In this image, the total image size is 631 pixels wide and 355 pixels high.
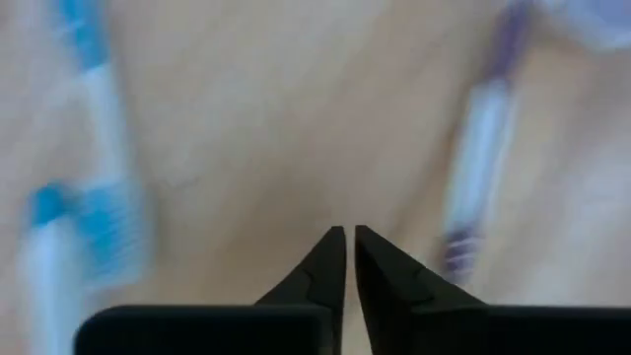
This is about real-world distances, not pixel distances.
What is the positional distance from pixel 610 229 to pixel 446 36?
0.11 m

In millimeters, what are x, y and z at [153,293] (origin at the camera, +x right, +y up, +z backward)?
(-54, -37, -103)

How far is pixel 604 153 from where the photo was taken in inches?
5.36

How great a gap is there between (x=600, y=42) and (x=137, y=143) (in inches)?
7.31

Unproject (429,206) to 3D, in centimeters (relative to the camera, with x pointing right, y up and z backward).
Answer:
(4.2, -1.0, -12.1)

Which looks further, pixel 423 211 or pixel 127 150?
pixel 423 211

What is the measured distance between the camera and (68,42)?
0.314 ft

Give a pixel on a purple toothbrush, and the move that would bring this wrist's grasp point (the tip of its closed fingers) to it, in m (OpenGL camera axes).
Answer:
(481, 162), offset (0.054, 0.026, -0.015)

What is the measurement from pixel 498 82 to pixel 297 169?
0.285 feet

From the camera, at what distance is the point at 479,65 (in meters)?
0.12

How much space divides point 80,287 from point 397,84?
0.408 feet

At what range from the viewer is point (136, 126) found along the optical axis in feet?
0.33

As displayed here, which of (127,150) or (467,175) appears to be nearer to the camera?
(127,150)

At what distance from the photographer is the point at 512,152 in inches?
5.01

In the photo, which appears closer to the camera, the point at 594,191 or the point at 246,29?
the point at 246,29

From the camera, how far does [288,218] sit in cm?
11.1

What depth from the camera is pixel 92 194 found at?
0.10 m

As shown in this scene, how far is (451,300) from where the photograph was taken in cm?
5.9
